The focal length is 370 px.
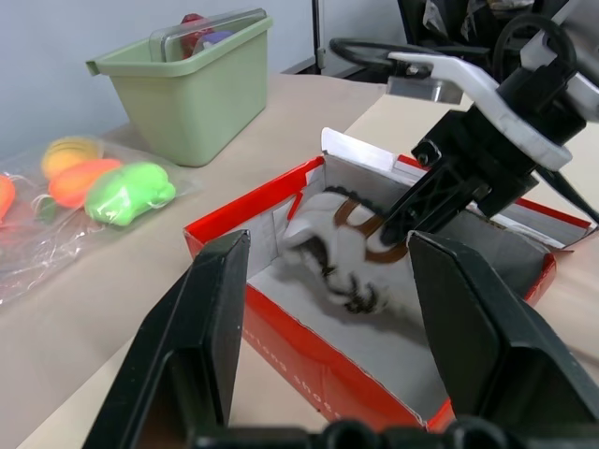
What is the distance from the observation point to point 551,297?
0.283 m

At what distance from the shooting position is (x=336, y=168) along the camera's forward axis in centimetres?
32.0

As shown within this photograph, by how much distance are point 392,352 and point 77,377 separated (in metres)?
0.226

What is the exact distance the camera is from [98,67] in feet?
1.420

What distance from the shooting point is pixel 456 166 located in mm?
196

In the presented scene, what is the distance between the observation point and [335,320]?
0.894 ft

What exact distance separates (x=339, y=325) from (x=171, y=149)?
0.334m

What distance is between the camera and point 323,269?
0.262 m

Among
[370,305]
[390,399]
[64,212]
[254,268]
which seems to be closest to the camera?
[390,399]

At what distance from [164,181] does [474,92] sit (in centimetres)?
34.0

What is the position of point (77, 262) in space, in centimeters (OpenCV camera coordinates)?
(-21.6, 3.5, 36.6)

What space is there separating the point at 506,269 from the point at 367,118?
38.3 centimetres

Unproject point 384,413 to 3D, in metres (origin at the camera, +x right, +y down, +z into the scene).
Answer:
(0.041, 0.086, 0.168)

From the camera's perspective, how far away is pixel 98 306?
0.319m

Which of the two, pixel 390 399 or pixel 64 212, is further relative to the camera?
pixel 64 212

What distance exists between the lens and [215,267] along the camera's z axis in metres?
0.073

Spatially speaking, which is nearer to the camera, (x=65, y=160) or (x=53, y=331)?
(x=53, y=331)
